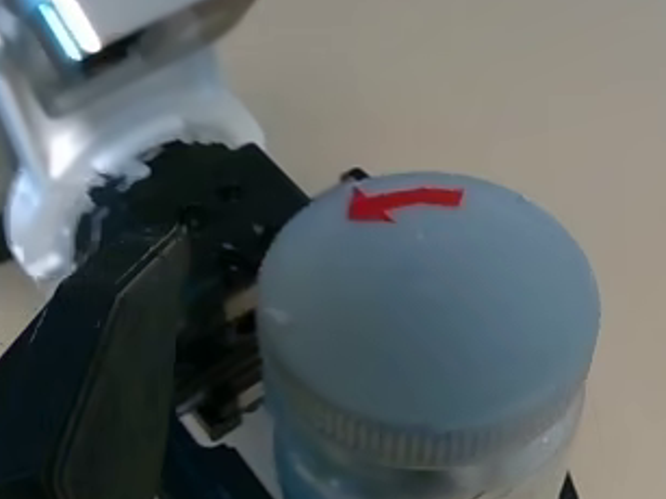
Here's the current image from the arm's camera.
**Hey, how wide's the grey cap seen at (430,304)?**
5.0 cm

